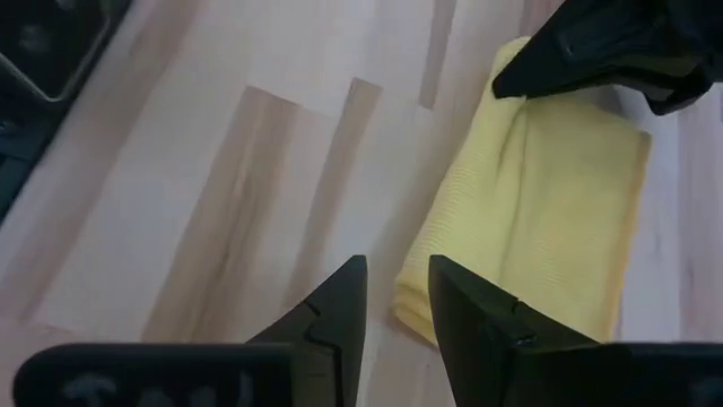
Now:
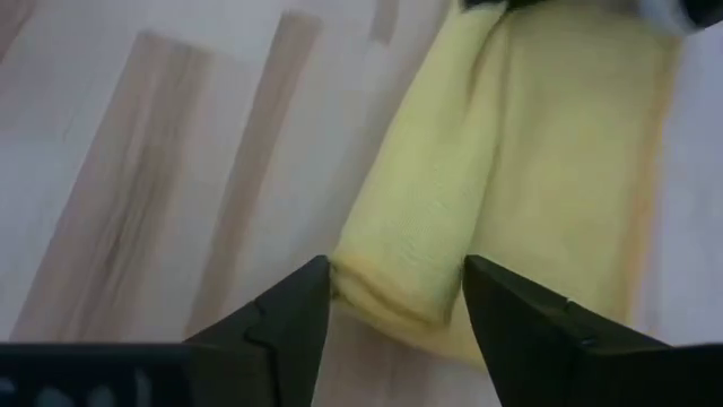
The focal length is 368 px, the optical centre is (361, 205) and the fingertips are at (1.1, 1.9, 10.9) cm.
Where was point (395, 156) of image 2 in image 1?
[443, 203]
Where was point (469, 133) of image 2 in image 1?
[495, 189]
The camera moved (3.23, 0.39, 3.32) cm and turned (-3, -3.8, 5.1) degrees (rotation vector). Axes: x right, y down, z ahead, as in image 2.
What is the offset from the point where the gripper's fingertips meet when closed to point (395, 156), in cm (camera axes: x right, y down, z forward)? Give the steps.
Same point in image 1: (443, 203)
Lens distortion: small
With the camera's turn undone = (443, 203) rotated by (3, 3.8, -5.1) degrees = (468, 175)
Disparity in x = 468 - 395 = 73 px
Pixels from centre = 468 - 361 = 107 px
Depth = (focal length · move right - pixels from centre · move ahead) / disparity = (368 · 3.23 - 107 · 3.32) / 73 = (1188.64 - 355.24) / 73 = 833.4 / 73 = 11.4 cm
Right of the camera = (x - centre x) · depth / focal length = (395 - 361) · 11.4 / 368 = 1.1 cm
Down from the camera = (y - centre y) · depth / focal length = (156 - 205) · 11.4 / 368 = -1.5 cm
From the fingertips = (right, down, depth) - fingertips = (1.1, -1.5, 11.4) - (1.1, 1.9, 10.9) = (0.0, -3.4, 0.5) cm
Is that point where the fingertips would close? no
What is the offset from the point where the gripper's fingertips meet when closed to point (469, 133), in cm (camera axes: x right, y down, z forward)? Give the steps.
Same point in image 1: (495, 189)
Lens distortion: small
With the camera's turn undone = (495, 189) rotated by (3, 3.8, -5.1) degrees = (521, 156)
Disparity in x = 521 - 469 = 52 px
Pixels from centre = 521 - 361 = 160 px
Depth = (focal length · move right - pixels from centre · move ahead) / disparity = (368 · 3.23 - 160 · 3.32) / 52 = (1188.64 - 531.2) / 52 = 657.44 / 52 = 12.6 cm
Right of the camera = (x - centre x) · depth / focal length = (469 - 361) · 12.6 / 368 = 3.7 cm
Down from the camera = (y - centre y) · depth / focal length = (133 - 205) · 12.6 / 368 = -2.5 cm
From the fingertips = (right, down, depth) - fingertips = (3.7, -2.5, 12.6) - (1.1, 1.9, 10.9) = (2.6, -4.4, 1.7) cm
Is that point where the fingertips would close? no
